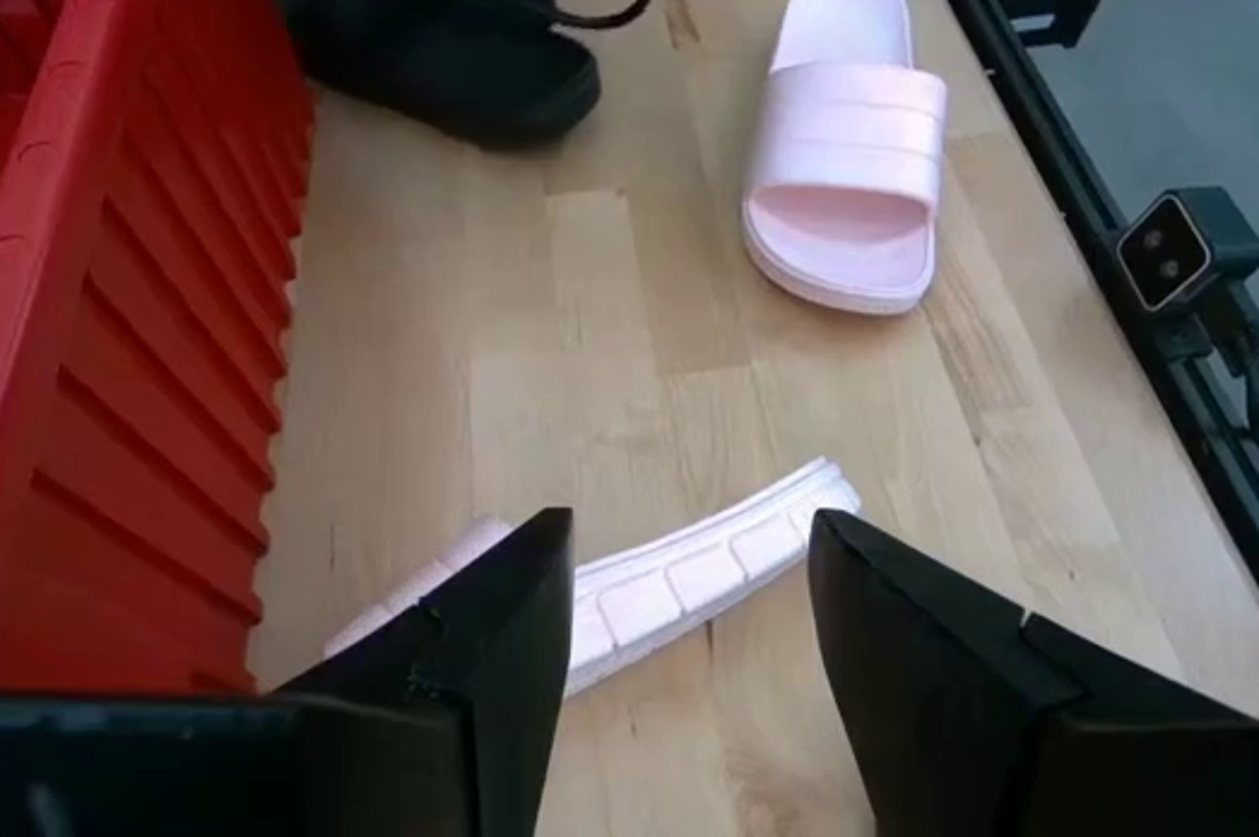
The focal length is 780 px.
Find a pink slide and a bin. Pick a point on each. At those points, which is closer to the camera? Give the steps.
Pink slide: pixel (843, 186), depth ~ 38.5 cm
Bin: pixel (68, 111), depth ~ 20.9 cm
Depths: 20.9 < 38.5
Closer to the camera: bin
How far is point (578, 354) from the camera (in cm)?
40.3
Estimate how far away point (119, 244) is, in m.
0.25
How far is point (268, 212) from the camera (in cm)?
39.6
